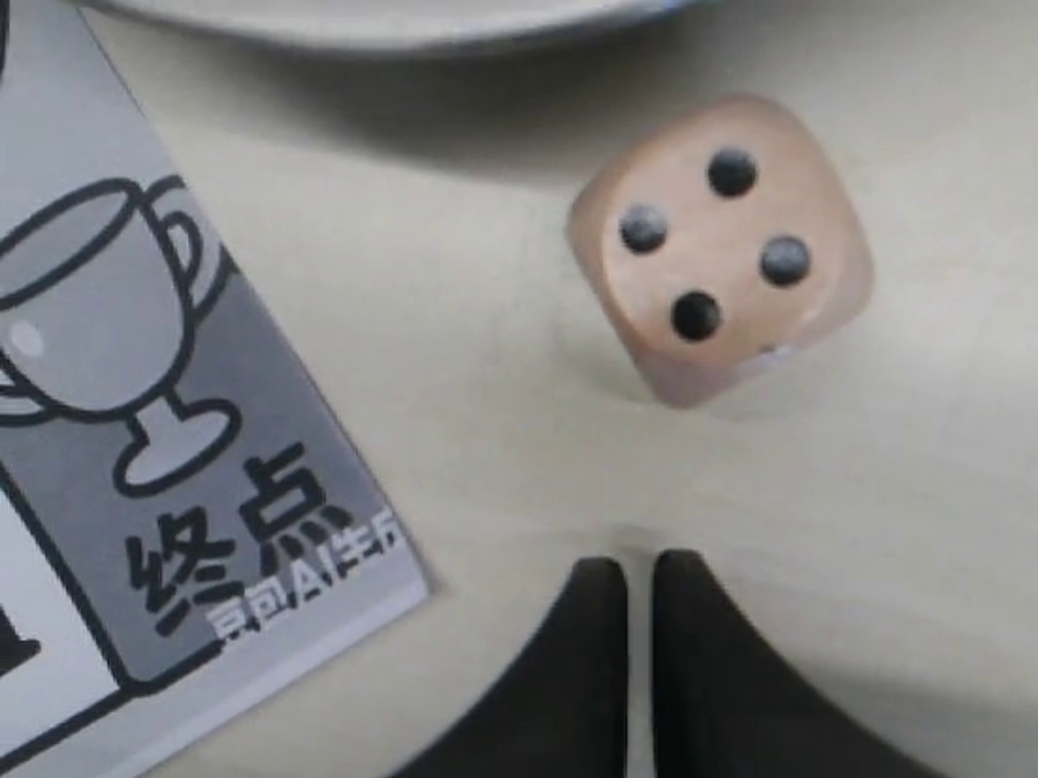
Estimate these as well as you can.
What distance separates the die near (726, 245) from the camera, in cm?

10.3 cm

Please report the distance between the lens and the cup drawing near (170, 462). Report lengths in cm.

14.0 cm

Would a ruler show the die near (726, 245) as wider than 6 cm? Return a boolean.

false

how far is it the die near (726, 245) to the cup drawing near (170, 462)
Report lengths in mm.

90 mm

